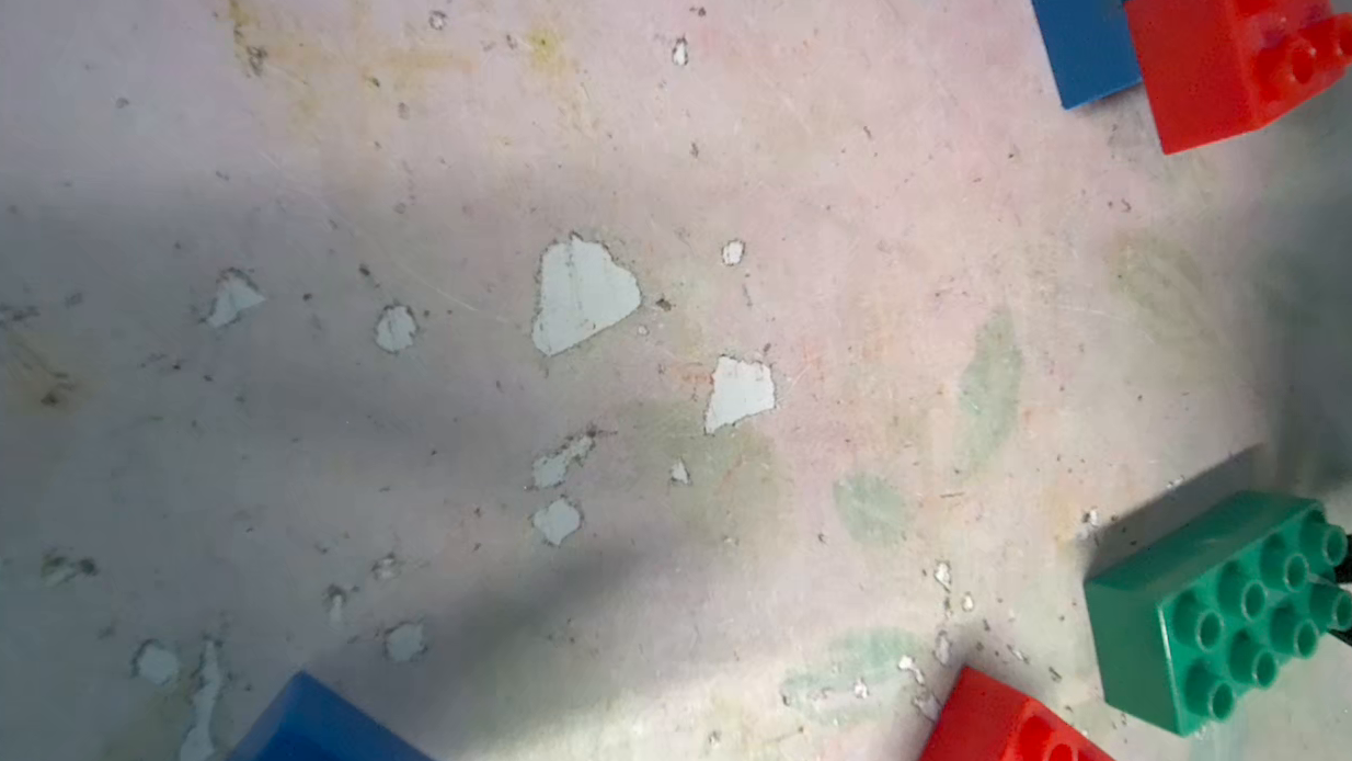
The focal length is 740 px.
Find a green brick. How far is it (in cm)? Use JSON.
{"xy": [1222, 603], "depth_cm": 16.6}
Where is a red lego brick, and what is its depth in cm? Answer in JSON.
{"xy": [1244, 37], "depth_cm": 13.8}
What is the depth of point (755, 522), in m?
0.14
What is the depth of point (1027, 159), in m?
0.17
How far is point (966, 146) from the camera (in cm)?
16.0
